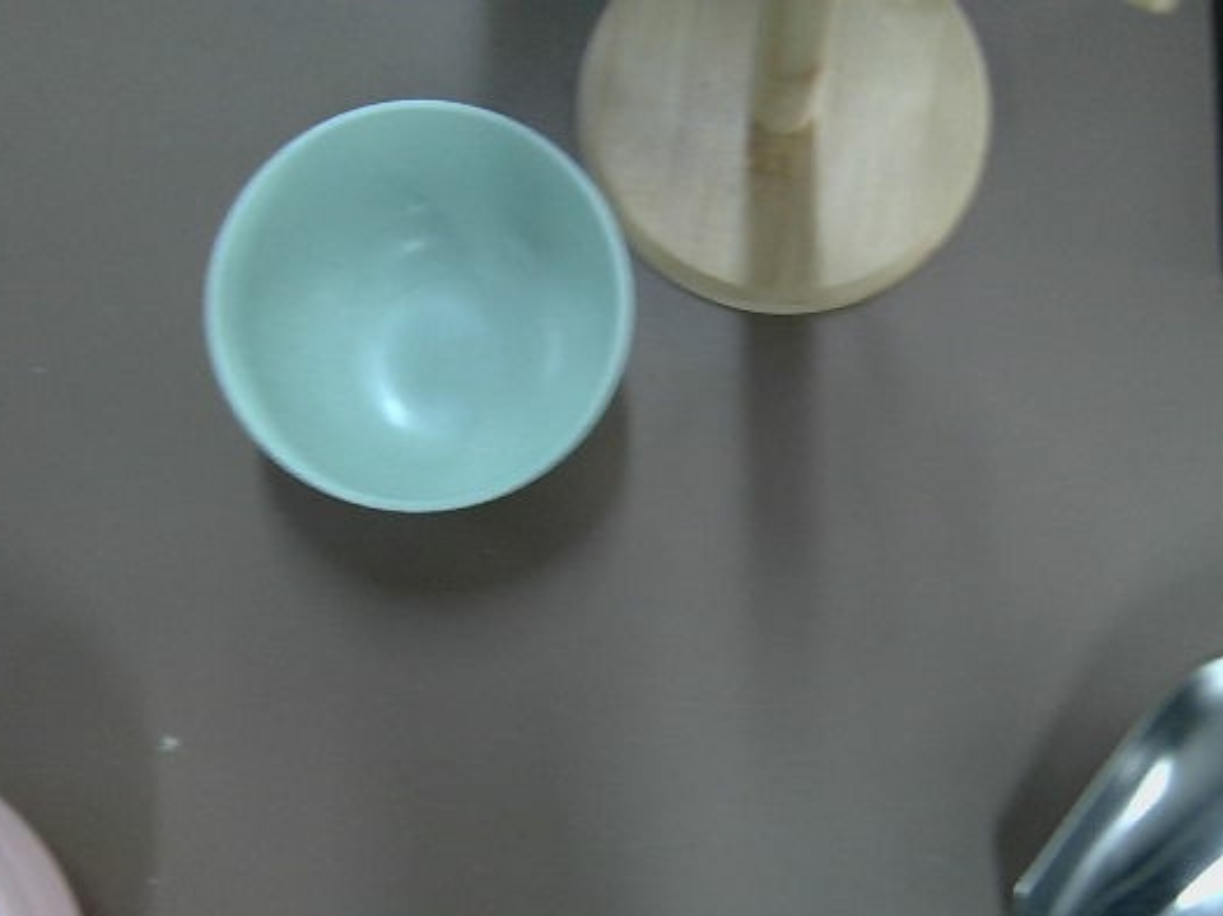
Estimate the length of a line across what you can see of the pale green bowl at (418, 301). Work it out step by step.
True size ≈ 13.6 cm
Edge pixels: (206, 305), (632, 305)
Apparent size = 632 − 206 = 426 px
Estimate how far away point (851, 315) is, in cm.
39.7
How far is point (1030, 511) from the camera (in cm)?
38.9
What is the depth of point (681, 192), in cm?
39.3
